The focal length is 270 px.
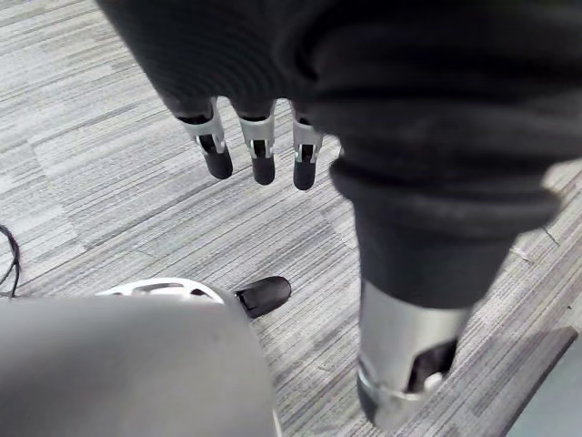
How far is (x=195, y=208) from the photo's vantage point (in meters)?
0.57

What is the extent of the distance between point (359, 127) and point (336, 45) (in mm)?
13

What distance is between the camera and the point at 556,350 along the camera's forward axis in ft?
1.88

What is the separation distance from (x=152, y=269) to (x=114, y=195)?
175 mm

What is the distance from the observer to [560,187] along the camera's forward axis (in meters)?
0.73

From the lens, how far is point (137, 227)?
1.764 feet

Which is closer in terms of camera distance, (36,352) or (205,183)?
(36,352)

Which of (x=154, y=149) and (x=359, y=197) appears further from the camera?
(x=154, y=149)

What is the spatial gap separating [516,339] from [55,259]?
35.99 inches

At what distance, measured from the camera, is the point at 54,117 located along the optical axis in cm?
59.0

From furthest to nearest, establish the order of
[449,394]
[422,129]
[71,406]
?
[449,394], [71,406], [422,129]

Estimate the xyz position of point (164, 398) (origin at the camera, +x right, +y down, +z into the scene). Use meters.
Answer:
(-0.079, 0.101, 0.163)

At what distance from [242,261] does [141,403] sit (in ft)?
1.30

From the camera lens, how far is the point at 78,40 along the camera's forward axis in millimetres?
669

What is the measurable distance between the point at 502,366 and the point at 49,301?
716 mm

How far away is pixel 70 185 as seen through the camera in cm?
54.6

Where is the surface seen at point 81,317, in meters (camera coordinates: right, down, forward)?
(-0.124, 0.051, 0.158)

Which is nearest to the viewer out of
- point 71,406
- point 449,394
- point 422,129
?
point 422,129

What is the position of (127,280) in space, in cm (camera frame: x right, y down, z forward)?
(-31.0, 9.7, 50.3)

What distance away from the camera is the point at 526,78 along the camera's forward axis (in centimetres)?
4.5

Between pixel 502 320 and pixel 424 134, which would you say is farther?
pixel 502 320

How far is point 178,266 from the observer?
0.53m

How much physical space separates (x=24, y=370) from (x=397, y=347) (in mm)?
165
